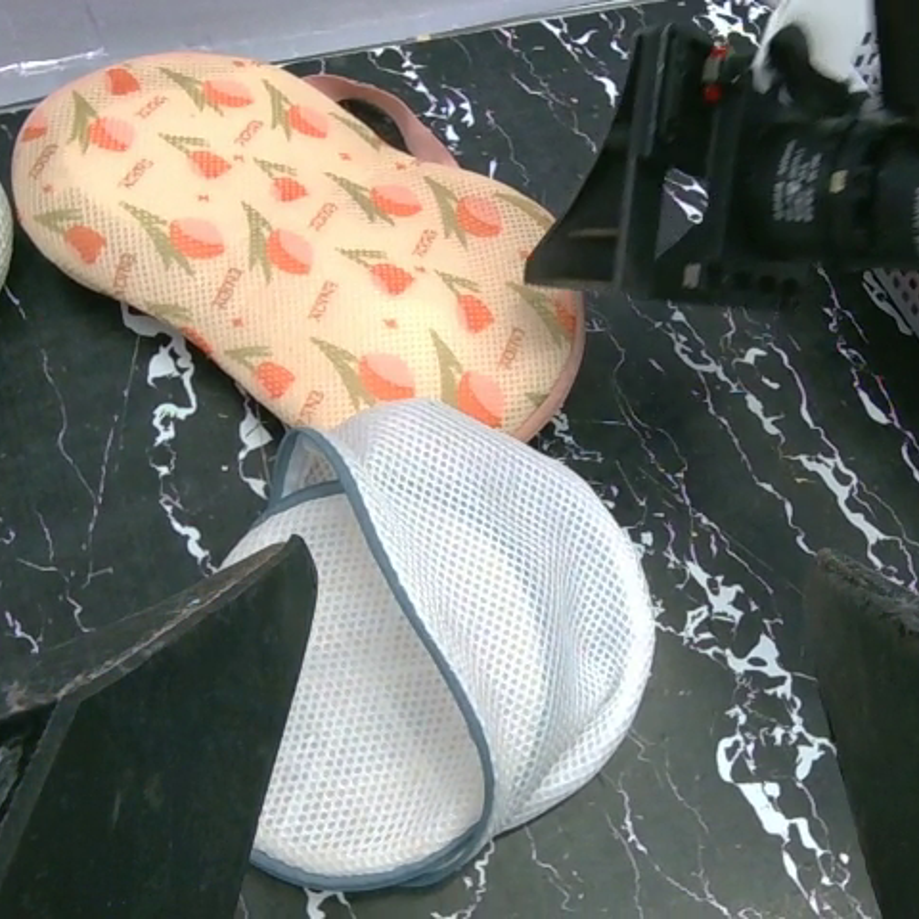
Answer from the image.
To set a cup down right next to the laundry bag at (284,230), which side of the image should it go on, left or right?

Left

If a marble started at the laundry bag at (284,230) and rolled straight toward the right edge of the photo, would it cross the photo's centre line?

Yes

